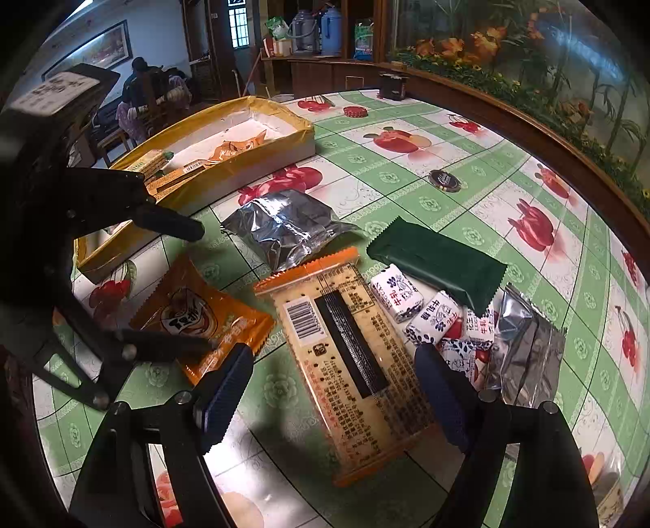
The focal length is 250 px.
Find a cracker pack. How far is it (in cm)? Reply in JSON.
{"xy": [349, 358], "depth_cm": 11.8}
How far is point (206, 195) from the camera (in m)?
0.205
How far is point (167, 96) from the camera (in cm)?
181.6
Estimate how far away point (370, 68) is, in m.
0.978
